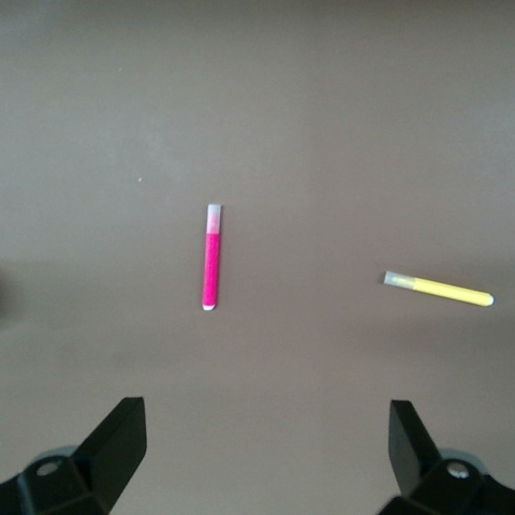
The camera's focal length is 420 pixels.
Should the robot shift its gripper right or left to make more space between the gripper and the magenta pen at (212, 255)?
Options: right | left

right

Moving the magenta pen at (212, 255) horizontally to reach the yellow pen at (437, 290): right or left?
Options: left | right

right

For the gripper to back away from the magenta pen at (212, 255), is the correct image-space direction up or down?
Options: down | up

down

